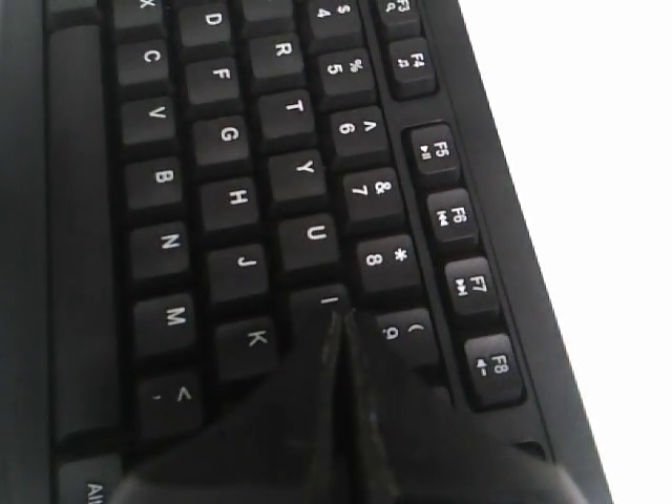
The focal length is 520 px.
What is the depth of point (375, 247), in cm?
13.2
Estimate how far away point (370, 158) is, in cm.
14.1
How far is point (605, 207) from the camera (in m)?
0.16
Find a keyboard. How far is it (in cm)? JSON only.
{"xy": [269, 165], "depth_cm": 13.9}
